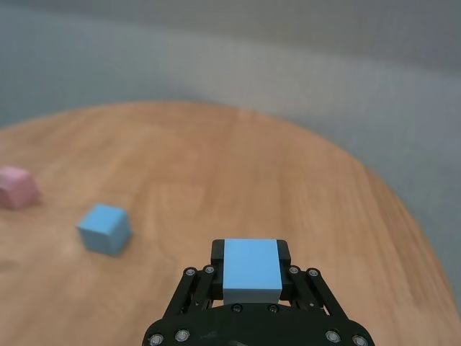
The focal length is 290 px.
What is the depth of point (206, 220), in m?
0.294
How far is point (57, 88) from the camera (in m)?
0.705
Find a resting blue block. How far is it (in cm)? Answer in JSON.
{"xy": [252, 280], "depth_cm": 13.4}
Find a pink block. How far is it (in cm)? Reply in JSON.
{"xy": [18, 187], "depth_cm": 28.7}
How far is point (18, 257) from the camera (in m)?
0.247
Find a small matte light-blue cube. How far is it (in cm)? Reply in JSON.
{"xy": [104, 230], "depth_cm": 23.7}
